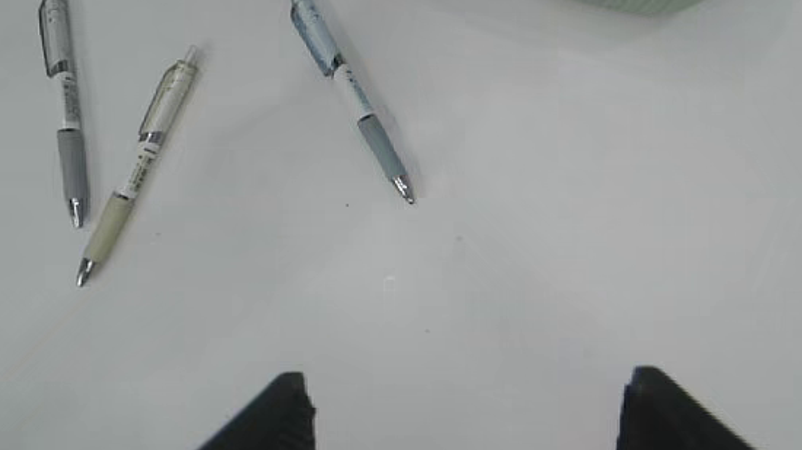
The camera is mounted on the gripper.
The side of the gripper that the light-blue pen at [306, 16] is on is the left.
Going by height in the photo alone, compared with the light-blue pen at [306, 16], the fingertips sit lower.
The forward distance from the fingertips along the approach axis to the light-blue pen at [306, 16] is 34 centimetres.
